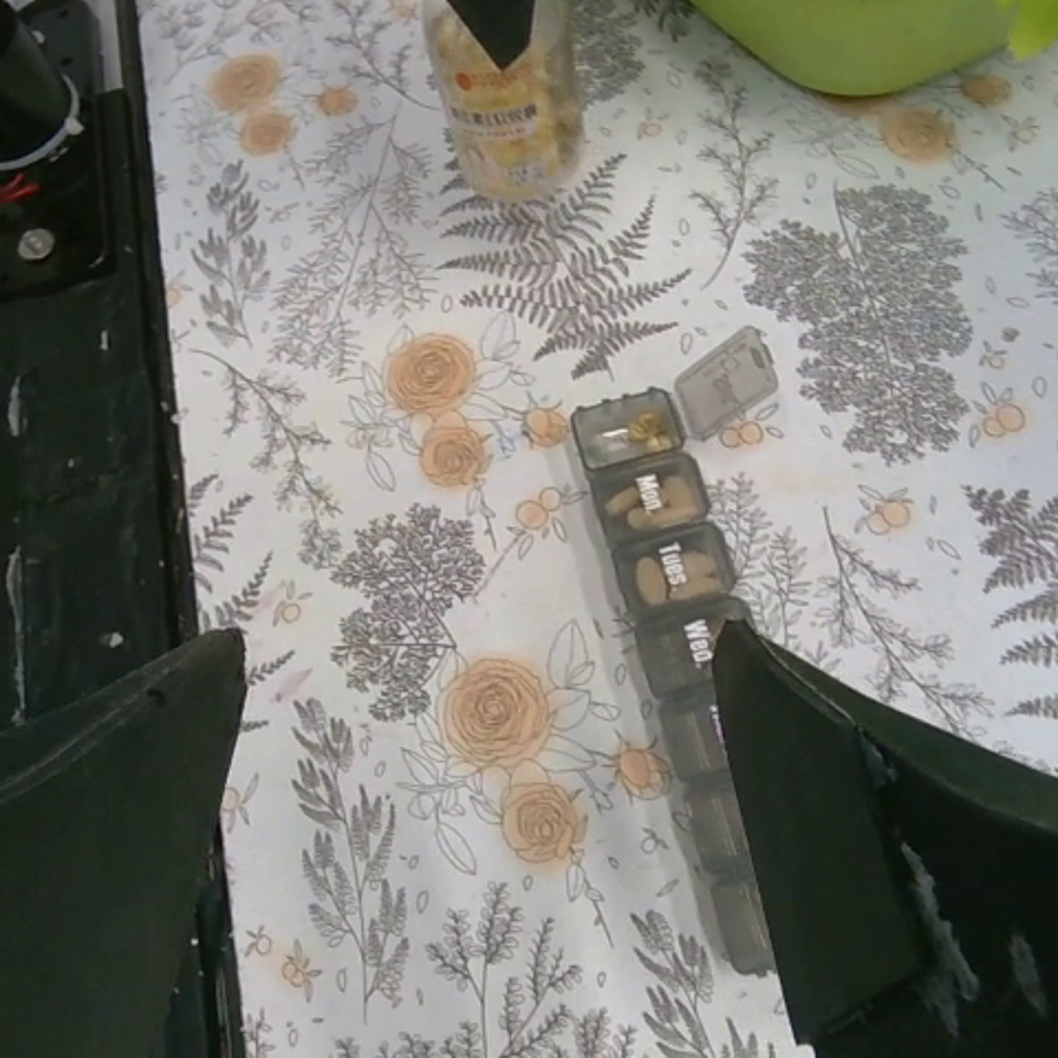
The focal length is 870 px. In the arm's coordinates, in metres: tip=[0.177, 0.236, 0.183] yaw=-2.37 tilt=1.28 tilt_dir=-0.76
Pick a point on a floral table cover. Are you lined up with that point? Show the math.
Floral table cover: at (951, 508)
Spot straight below the gripper: (553, 781)
Offset right in the picture: about 0.149 m
Offset up in the picture: about 0.094 m
Picture right, in the arm's axes = (cos(yaw), sin(yaw)) = (cos(-2.37), sin(-2.37)) = (-0.717, -0.697)
Picture up, in the arm's axes = (-sin(yaw), cos(yaw)) = (0.697, -0.717)
Move = offset right * picture right + offset up * picture up = 0.149 * (-0.717, -0.697) + 0.094 * (0.697, -0.717) = (-0.041, -0.171) m
New position = tip + move = (0.177, 0.236) + (-0.041, -0.171) = (0.136, 0.065) m
Length of the move = sqrt((-0.041)^2 + (-0.171)^2) = 0.176 m
Lined up (within 0.02 m)? 0.176 >= 0.02, so no
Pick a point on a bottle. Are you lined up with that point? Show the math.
Bottle: at (514, 115)
Spot straight below the gripper: (553, 781)
Offset right in the picture: about -0.001 m
Offset up in the picture: about 0.216 m
Picture right, in the arm's axes = (cos(yaw), sin(yaw)) = (cos(-2.37), sin(-2.37)) = (-0.717, -0.697)
Picture up, in the arm's axes = (-sin(yaw), cos(yaw)) = (0.697, -0.717)
Move = offset right * picture right + offset up * picture up = -0.001 * (-0.717, -0.697) + 0.216 * (0.697, -0.717) = (0.151, -0.154) m
New position = tip + move = (0.177, 0.236) + (0.151, -0.154) = (0.328, 0.082) m
Length of the move = sqrt(0.151^2 + (-0.154)^2) = 0.216 m
Lined up (within 0.02 m)? 0.216 >= 0.02, so no
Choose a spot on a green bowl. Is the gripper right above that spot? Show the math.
Green bowl: at (836, 45)
Spot straight below the gripper: (553, 781)
Offset right in the picture: about 0.127 m
Offset up in the picture: about 0.283 m
Picture right, in the arm's axes = (cos(yaw), sin(yaw)) = (cos(-2.37), sin(-2.37)) = (-0.717, -0.697)
Picture up, in the arm's axes = (-sin(yaw), cos(yaw)) = (0.697, -0.717)
Move = offset right * picture right + offset up * picture up = 0.127 * (-0.717, -0.697) + 0.283 * (0.697, -0.717) = (0.106, -0.291) m
New position = tip + move = (0.177, 0.236) + (0.106, -0.291) = (0.283, -0.055) m
Length of the move = sqrt(0.106^2 + (-0.291)^2) = 0.310 m
Lined up (within 0.02 m)? 0.310 >= 0.02, so no
